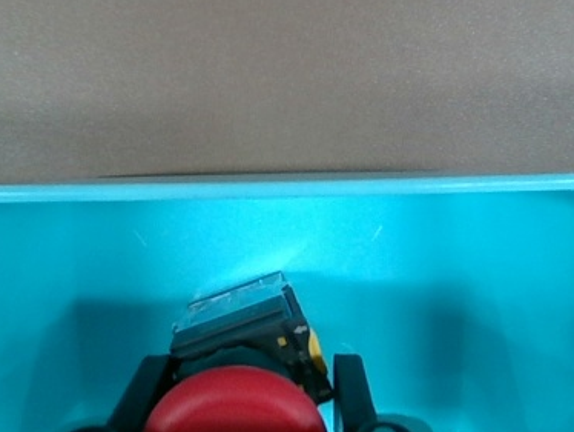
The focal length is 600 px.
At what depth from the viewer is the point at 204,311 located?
0.177m

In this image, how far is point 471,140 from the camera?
19.1cm

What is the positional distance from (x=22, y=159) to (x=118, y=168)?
3.1 cm

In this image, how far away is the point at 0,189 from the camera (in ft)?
0.405

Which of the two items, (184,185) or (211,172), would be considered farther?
(211,172)

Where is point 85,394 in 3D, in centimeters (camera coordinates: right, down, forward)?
(-6.7, 5.9, 20.3)

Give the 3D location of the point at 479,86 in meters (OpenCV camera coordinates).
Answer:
(0.062, -0.042, 0.188)

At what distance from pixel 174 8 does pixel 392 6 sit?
0.068 metres

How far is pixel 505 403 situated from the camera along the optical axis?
17.3 centimetres

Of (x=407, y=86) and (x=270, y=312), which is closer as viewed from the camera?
(x=270, y=312)

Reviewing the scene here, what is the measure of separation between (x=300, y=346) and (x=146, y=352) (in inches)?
2.70

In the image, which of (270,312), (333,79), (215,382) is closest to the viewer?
(215,382)

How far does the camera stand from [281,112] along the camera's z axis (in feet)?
0.615

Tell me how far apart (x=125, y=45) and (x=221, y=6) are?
3.3 cm

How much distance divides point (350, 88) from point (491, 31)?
1.93 inches

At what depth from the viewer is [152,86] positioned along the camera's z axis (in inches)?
7.27

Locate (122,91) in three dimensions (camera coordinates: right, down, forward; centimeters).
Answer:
(-5.2, -3.9, 18.5)

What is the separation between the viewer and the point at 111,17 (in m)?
0.181

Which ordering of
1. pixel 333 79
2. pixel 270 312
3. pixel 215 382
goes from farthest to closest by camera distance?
pixel 333 79, pixel 270 312, pixel 215 382

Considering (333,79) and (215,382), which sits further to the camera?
(333,79)

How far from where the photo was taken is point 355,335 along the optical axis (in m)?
0.202

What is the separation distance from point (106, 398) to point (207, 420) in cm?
9.5

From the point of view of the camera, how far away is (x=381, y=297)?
0.199m
